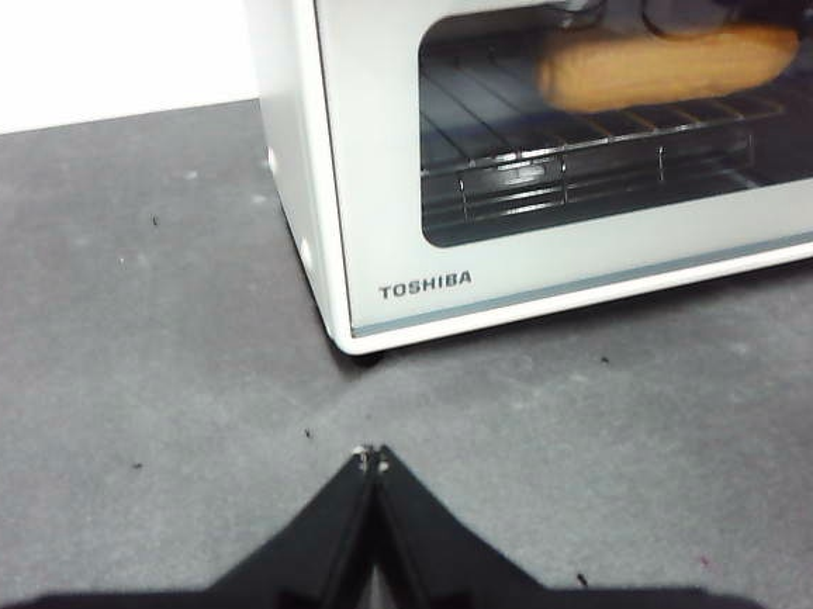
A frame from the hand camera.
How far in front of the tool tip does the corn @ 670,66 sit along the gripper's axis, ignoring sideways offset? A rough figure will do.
6 inches

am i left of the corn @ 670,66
yes

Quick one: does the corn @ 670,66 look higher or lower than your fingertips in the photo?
higher

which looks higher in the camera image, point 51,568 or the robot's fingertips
the robot's fingertips

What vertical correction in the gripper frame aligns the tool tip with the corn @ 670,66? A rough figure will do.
up: 3 inches

